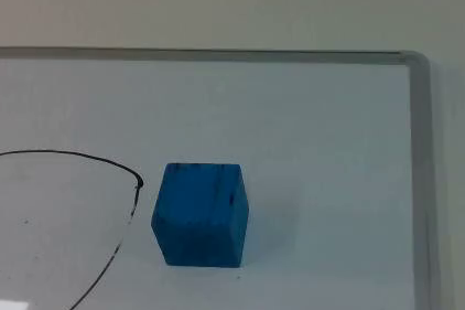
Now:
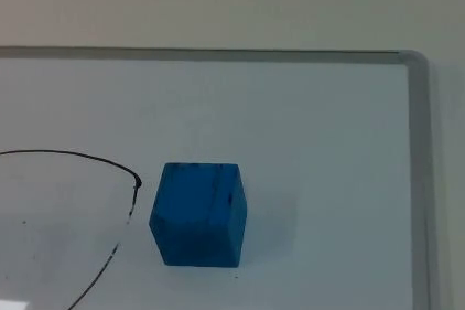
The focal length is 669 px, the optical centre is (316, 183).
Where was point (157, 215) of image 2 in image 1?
[158, 215]
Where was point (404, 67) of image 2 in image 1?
[406, 68]
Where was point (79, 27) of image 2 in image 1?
[81, 27]
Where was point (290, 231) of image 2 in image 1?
[292, 231]
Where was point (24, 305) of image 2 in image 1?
[26, 304]
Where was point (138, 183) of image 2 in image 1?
[140, 183]
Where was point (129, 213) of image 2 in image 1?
[131, 213]
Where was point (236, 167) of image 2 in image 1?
[238, 167]
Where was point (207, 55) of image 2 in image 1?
[209, 56]
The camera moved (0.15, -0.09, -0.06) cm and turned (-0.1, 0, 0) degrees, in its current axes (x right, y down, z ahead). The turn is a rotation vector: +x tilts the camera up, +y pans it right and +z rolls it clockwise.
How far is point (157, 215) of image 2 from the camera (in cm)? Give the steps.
In image 1: (158, 215)
Lens distortion: small
Without the rotation = (158, 215) rotated by (0.1, 0, 0) degrees = (158, 214)
Shift in x = 158 − 157 = 1 px, too small to triangulate
Depth by eye ≈ 41.3 cm
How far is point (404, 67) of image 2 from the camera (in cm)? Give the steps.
In image 1: (406, 68)
Lens distortion: small
Without the rotation = (406, 68) rotated by (0.1, 0, 0) degrees = (406, 67)
Shift in x = 406 − 404 = 2 px, too small to triangulate
Depth by eye ≈ 56.8 cm
